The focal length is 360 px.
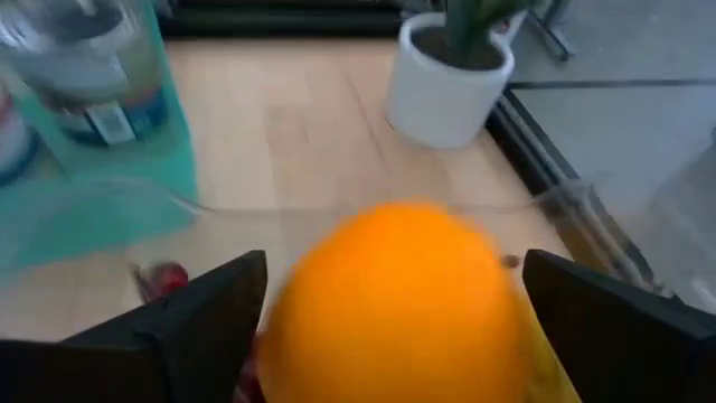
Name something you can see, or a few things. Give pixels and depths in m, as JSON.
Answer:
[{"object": "orange", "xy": [391, 302], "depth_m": 0.088}]

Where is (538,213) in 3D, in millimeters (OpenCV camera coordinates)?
(139, 7, 281)

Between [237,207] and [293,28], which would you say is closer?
[237,207]

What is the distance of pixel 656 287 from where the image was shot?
247mm

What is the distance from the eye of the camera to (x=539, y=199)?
0.937 feet

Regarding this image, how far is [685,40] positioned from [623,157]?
67.84 inches

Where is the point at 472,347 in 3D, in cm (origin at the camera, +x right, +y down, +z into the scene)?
(2.6, 3.4, 8.5)

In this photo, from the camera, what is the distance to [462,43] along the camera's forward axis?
27.2 centimetres

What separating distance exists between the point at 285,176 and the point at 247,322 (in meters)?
0.19

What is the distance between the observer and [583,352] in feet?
0.27

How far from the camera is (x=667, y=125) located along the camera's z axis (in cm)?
191.7

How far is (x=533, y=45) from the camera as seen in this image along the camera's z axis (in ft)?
7.47

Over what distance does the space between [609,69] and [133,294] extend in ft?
9.00

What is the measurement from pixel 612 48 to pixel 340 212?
291.7 cm

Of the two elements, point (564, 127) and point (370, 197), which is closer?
point (370, 197)

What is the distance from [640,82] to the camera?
2.18m

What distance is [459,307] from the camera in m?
0.09

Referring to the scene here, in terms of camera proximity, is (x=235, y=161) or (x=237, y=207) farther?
(x=235, y=161)
